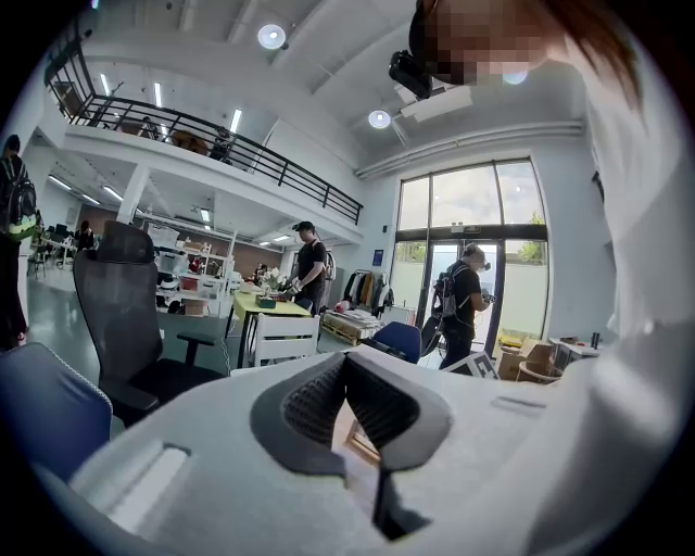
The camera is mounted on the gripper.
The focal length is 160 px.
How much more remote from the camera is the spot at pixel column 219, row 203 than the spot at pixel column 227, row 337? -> 113 centimeters
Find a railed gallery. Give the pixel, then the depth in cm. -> column 218, row 147, 228 centimeters
